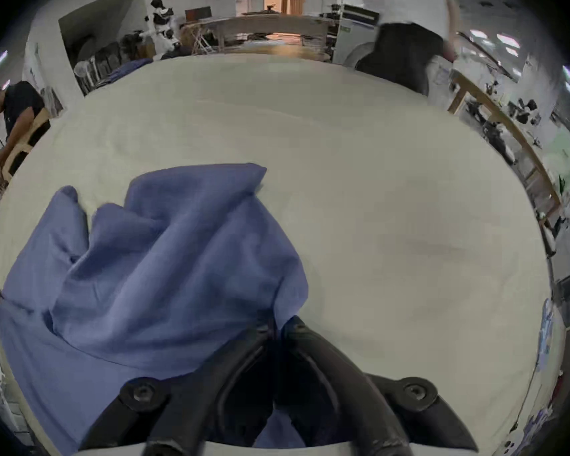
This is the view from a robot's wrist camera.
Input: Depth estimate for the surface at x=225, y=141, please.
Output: about 0.187 meters
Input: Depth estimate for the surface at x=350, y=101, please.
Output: about 0.271 meters
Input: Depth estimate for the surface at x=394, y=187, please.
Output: about 0.174 meters
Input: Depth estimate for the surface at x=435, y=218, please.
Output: about 0.162 meters
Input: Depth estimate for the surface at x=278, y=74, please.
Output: about 0.325 meters
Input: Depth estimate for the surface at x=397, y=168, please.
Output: about 0.190 meters
